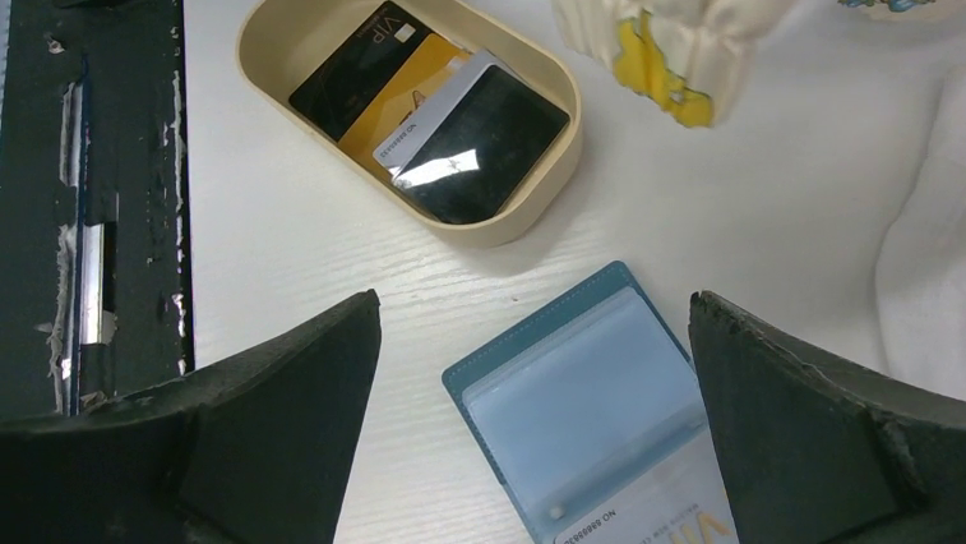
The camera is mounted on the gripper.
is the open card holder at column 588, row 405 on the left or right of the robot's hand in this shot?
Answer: right
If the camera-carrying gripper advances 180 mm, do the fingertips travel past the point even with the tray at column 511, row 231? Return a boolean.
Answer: True
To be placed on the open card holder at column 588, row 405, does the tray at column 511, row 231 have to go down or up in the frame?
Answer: down
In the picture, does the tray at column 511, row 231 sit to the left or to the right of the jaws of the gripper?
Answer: left
